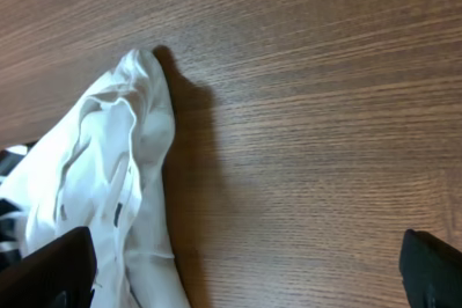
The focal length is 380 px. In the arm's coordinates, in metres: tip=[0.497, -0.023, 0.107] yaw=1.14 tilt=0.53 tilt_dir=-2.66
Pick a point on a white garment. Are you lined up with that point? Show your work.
White garment: pixel (88, 173)
Going straight down, the gripper lands at: (347, 152)
Error right in the picture ≈ -0.151 m
Error up in the picture ≈ -0.021 m
Picture right, in the arm's axes = (cos(yaw), sin(yaw)) = (cos(1.14), sin(1.14)) = (0.418, 0.909)
Picture up, in the arm's axes = (-sin(yaw), cos(yaw)) = (-0.909, 0.418)
Move = error right × picture right + error up × picture up = -0.151 × (0.418, 0.909) + (-0.021) × (-0.909, 0.418) = (-0.044, -0.146) m
Goal = tip + move = (0.497, -0.023) + (-0.044, -0.146) = (0.453, -0.169) m
Length of the move = √((-0.044)² + (-0.146)²) = 0.152 m
Lined up (within 0.02 m)? 0.152 ≥ 0.02, so no
